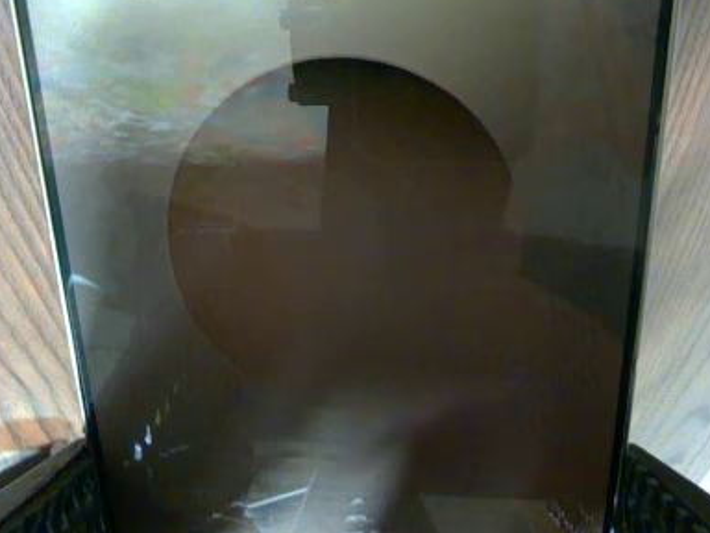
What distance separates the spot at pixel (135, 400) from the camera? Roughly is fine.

About 9 cm

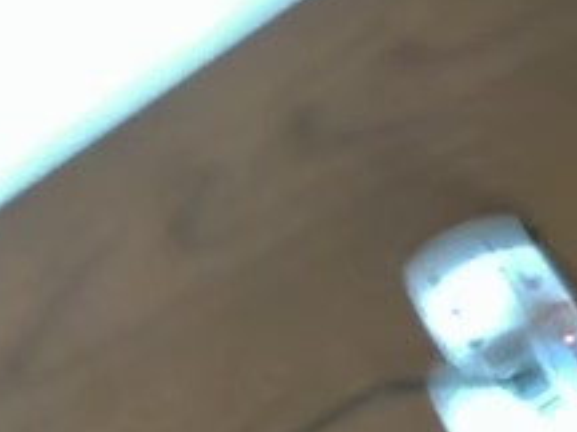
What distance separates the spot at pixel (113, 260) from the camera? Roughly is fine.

About 55 cm

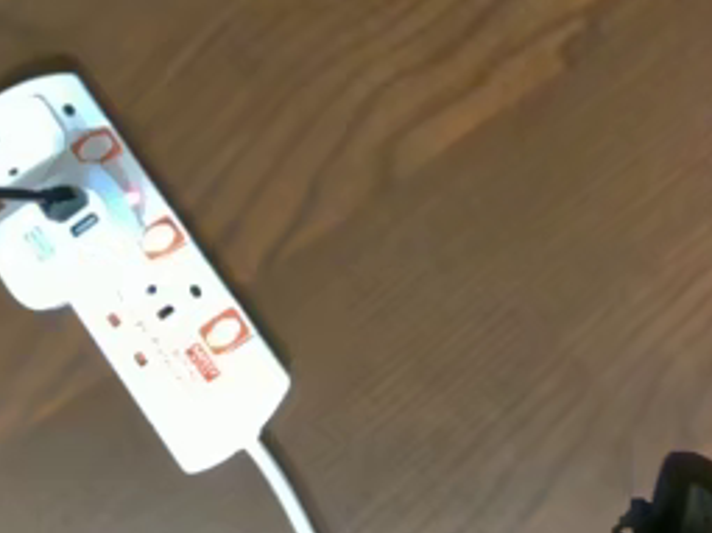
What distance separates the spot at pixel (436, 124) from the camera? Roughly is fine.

About 48 cm

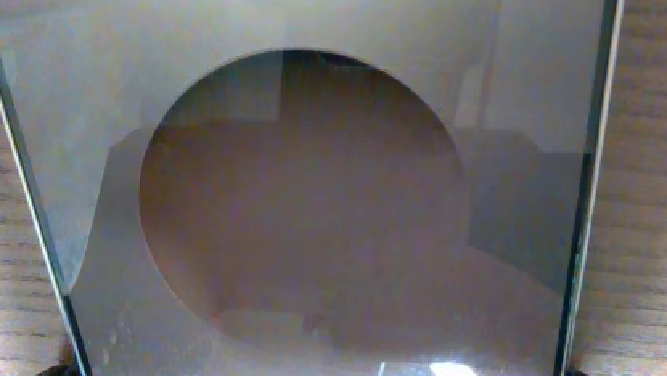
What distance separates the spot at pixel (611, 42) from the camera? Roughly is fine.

About 7 cm

